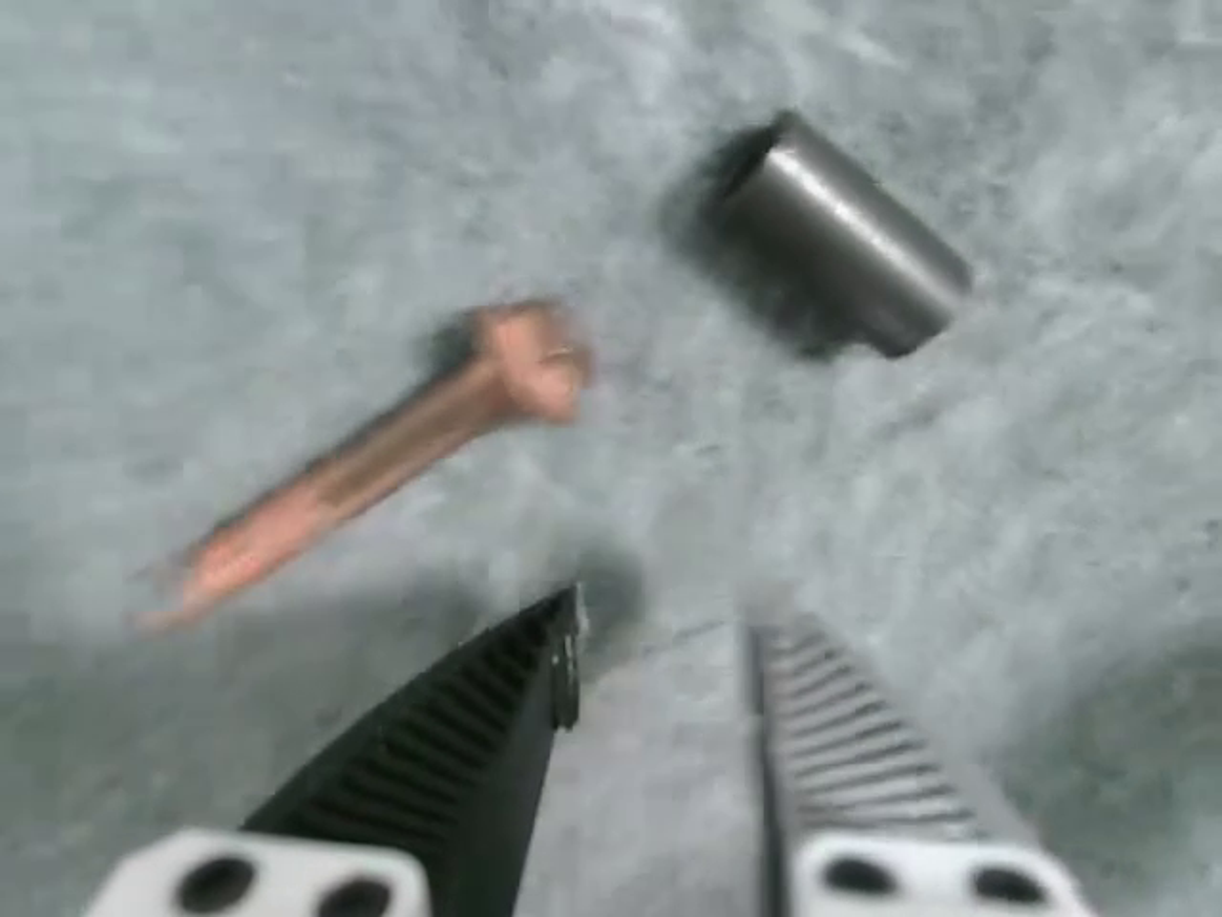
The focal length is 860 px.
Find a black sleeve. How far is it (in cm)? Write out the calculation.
Position in the image: (841, 234)
Opposite edges: (735, 141), (943, 330)
Apparent size = sqrt((943 - 735)^2 + (330 - 141)^2) = 281 px
Real size: about 3.9 cm
Depth = focal length * real size / apparent size = 860 * 3.9 / 281 = 11.9 cm
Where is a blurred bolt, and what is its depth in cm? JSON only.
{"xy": [365, 461], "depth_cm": 12.8}
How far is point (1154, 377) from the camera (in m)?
0.138
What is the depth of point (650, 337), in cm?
12.7
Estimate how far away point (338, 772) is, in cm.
9.1
